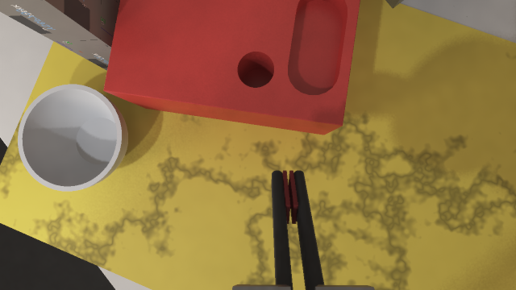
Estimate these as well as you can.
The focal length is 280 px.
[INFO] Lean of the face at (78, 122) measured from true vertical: 38 deg
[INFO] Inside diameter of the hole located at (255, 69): 2.4 centimeters
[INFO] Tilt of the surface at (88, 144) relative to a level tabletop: 0 deg
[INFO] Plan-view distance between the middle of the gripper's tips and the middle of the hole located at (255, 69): 6.9 centimeters
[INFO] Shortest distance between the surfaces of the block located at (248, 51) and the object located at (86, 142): 0.9 centimeters
